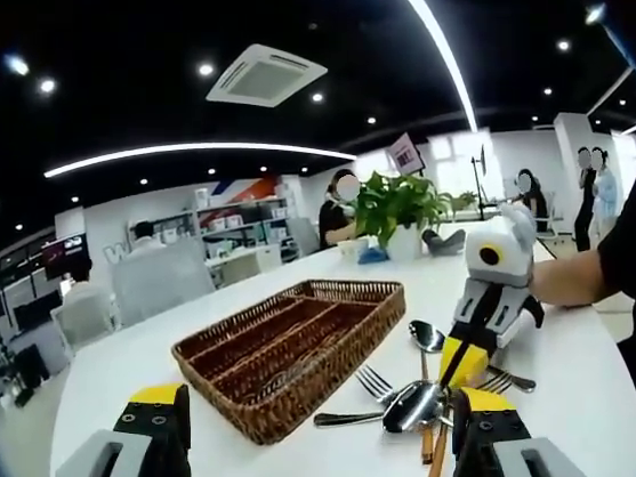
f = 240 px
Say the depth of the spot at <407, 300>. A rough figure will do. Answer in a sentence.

The estimated depth of the spot at <407, 300> from the camera is 0.5 meters.

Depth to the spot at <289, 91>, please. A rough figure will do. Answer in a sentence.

The distance from the camera to the spot at <289, 91> comes out to 2.3 meters.

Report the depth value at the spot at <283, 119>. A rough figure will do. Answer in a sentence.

The spot at <283, 119> lies at roughly 3.4 meters from the camera.

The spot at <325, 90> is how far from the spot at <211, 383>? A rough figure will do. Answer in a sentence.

Measured point to point, the spot at <211, 383> and the spot at <325, 90> are 3.3 meters apart.

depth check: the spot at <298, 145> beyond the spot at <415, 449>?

yes

